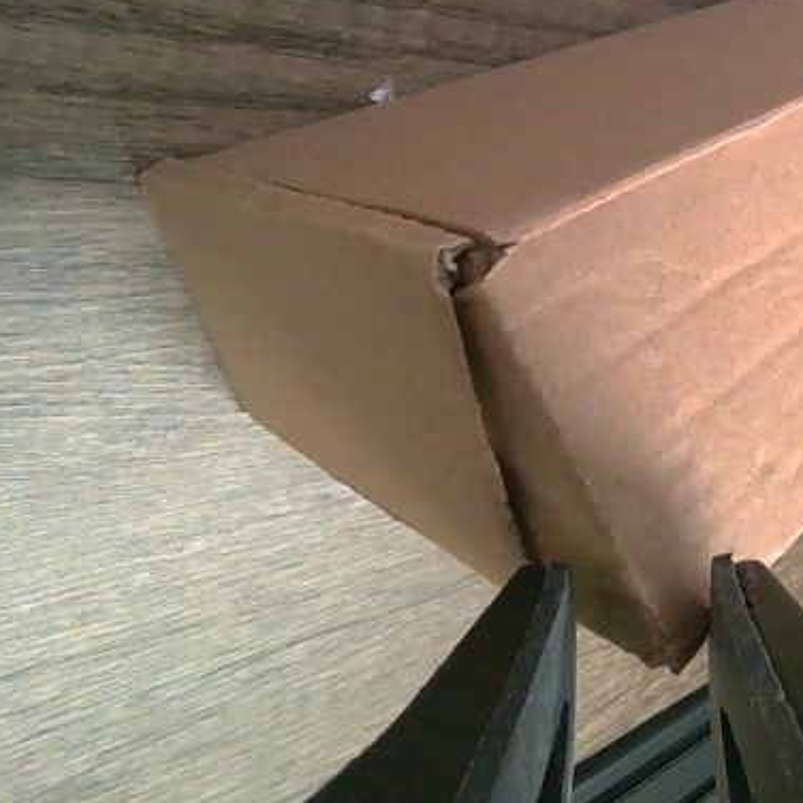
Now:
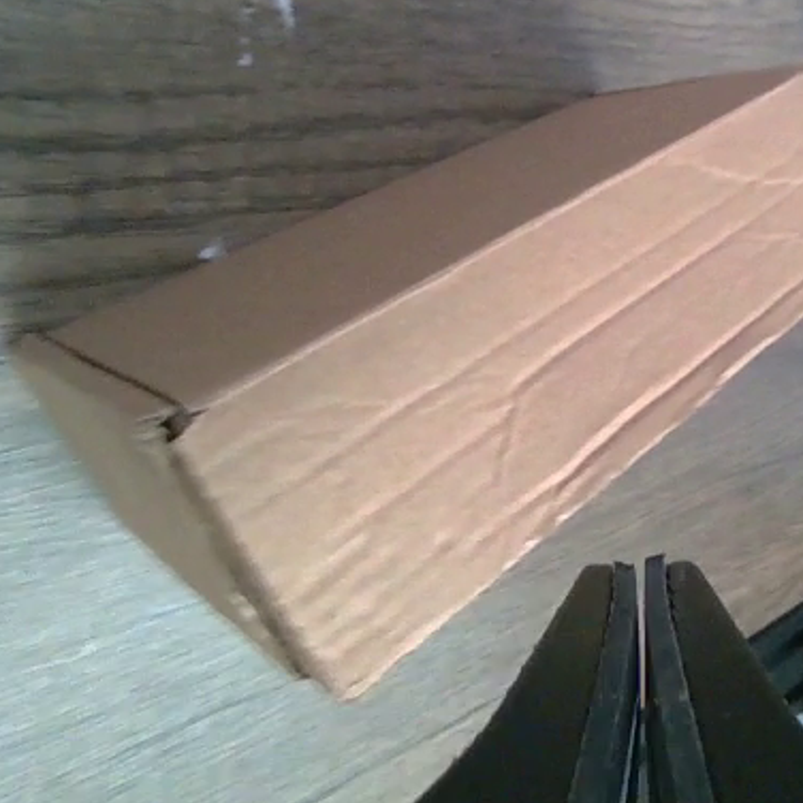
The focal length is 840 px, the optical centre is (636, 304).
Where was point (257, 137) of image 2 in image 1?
out of view
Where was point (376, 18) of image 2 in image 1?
out of view
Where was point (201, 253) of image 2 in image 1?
[373, 93]
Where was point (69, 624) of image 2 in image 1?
[178, 515]
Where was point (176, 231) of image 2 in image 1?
[348, 62]
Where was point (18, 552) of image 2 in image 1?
[134, 420]
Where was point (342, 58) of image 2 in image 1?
out of view
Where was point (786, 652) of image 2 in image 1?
out of view
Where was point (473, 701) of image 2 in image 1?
hidden
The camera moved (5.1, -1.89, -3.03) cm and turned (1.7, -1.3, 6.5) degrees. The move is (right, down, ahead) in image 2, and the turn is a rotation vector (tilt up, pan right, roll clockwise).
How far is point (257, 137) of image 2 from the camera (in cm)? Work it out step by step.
Match in image 1: out of view, so can't triangulate
Estimated depth ≈ 20.6 cm
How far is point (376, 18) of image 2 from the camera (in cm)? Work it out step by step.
Match in image 1: out of view, so can't triangulate
Estimated depth ≈ 22.5 cm
